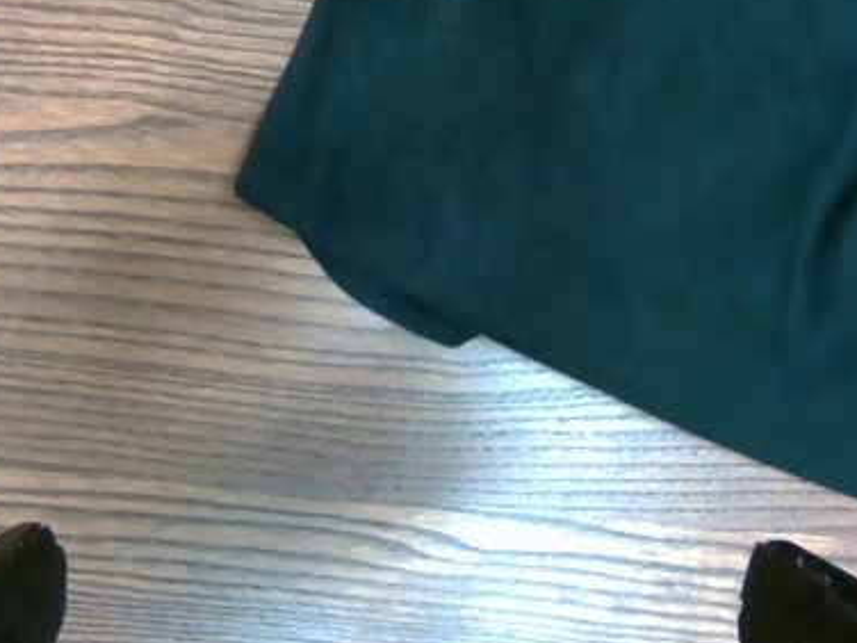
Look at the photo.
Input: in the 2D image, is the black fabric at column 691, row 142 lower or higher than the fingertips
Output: In the 2D image, the black fabric at column 691, row 142 appears higher than the fingertips.
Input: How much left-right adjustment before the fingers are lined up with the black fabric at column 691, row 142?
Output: Should be 95 mm right.
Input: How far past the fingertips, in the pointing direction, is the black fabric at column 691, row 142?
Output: That'd be 176 mm.
